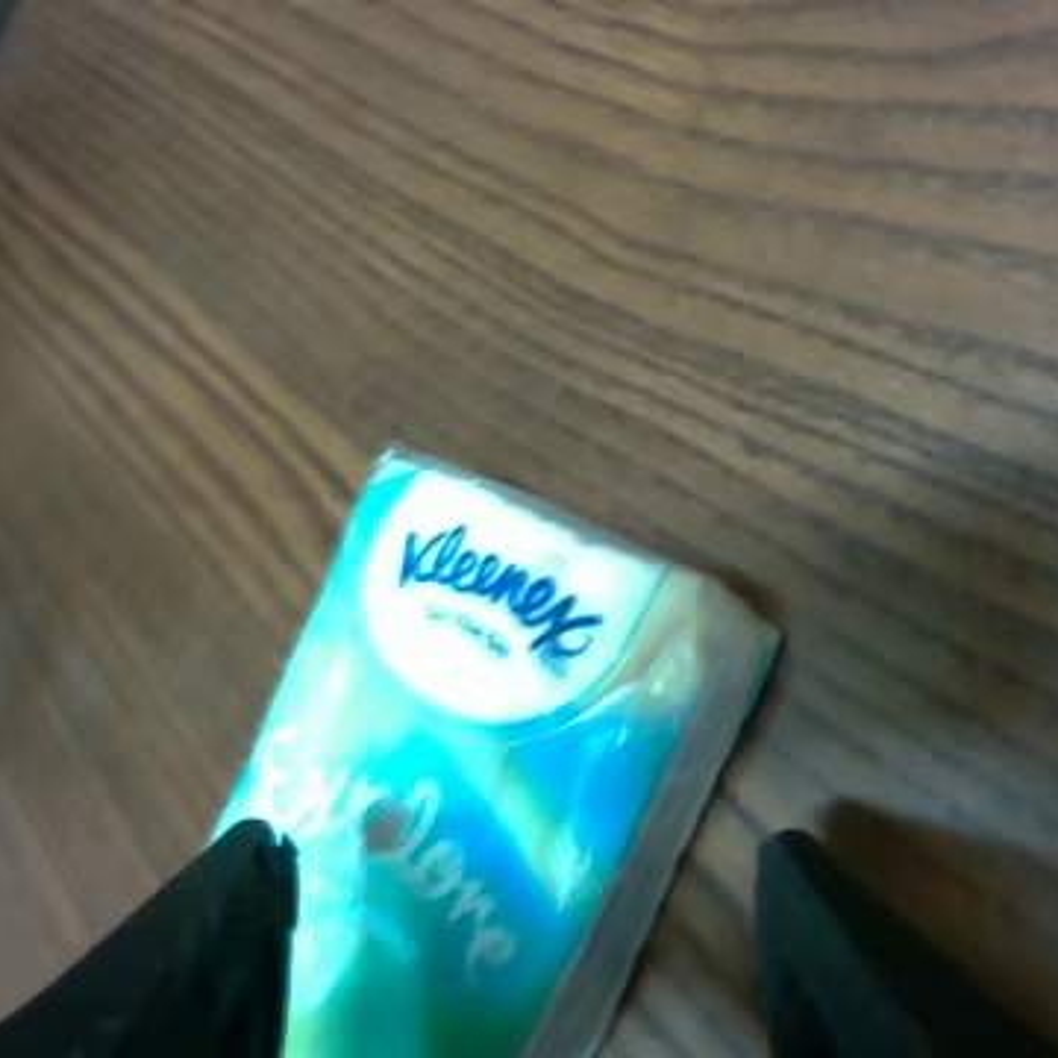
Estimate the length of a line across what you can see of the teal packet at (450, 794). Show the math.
Physical size ≈ 5.3 cm
Edge pixels: (268, 714), (663, 889)
Size in pixels = √((663 - 268)² + (889 - 714)²) = 432 px
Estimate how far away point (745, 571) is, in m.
0.126
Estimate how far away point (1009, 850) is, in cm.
10.4
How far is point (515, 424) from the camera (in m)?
0.149
